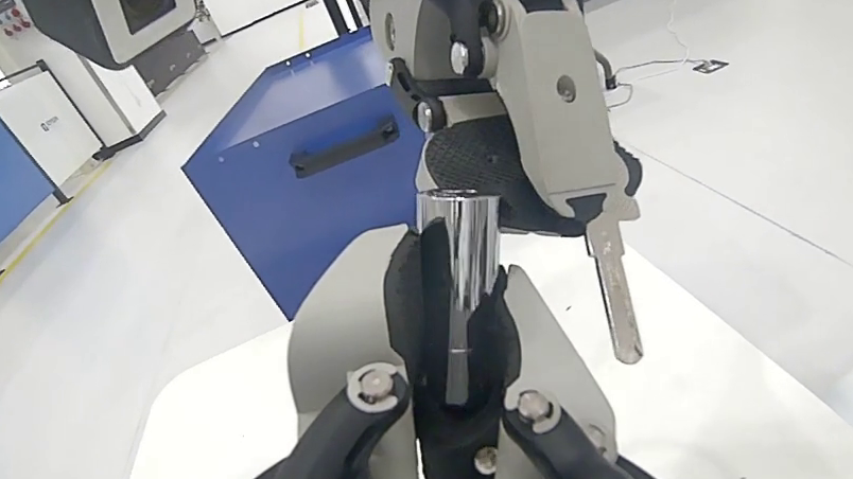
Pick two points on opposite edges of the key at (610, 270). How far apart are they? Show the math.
Actual size ≈ 3.7 cm
Edge pixels: (600, 216), (627, 364)
Size in the image = √((627 − 600)² + (364 − 216)²) = 150 px
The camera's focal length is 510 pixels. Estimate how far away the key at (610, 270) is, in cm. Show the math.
Distance = focal length × actual size ÷ size in the image = 510 × 3.7 ÷ 150 = 12.6 cm
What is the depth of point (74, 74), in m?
5.147
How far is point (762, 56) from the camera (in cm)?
234.1
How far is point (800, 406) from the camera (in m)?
0.355
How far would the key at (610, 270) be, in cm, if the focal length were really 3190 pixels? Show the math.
Distance = focal length × actual size ÷ size in the image = 3190 × 3.7 ÷ 150 = 78.7 cm
